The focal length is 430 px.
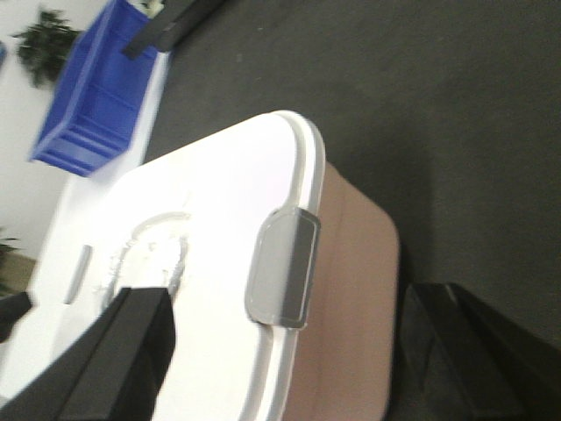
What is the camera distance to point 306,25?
1.992 ft

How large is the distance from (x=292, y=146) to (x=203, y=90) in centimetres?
57.1

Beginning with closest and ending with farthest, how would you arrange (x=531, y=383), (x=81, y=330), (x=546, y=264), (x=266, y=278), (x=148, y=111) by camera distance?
1. (x=531, y=383)
2. (x=266, y=278)
3. (x=546, y=264)
4. (x=81, y=330)
5. (x=148, y=111)

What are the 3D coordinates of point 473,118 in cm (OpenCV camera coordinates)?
(16.2, -6.6, 36.0)

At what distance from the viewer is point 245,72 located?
2.286 ft

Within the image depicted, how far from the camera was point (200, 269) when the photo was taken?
281 mm

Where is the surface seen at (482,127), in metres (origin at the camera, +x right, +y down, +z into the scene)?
(0.165, -0.058, 0.351)

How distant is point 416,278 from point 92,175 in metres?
1.00

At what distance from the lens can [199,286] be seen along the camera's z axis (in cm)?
27.5

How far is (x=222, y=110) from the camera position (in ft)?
2.35

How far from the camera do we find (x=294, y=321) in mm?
215

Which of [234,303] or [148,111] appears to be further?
[148,111]

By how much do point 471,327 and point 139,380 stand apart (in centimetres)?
6.8

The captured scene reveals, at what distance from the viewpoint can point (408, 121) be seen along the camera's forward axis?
0.41 m

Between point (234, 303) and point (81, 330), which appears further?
point (81, 330)

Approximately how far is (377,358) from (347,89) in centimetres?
30.7

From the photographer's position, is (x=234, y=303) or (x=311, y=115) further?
(x=311, y=115)

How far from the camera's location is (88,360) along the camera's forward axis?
81mm

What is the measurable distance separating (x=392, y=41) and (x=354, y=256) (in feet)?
0.93

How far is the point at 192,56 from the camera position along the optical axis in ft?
2.99

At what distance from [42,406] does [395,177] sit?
1.201ft

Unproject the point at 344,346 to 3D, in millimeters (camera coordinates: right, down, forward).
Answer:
(42, 95, 279)

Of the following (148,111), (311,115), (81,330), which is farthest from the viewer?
(148,111)
